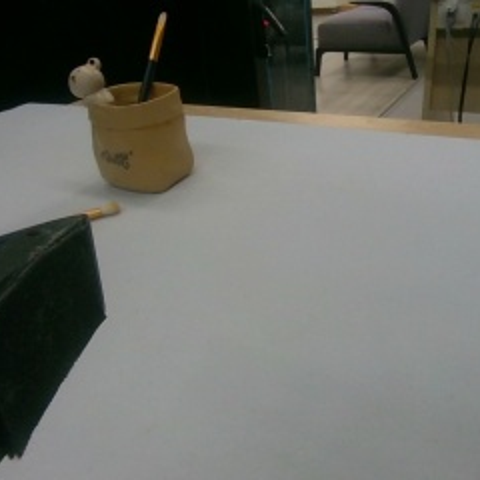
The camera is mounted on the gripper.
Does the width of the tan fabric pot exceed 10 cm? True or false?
false
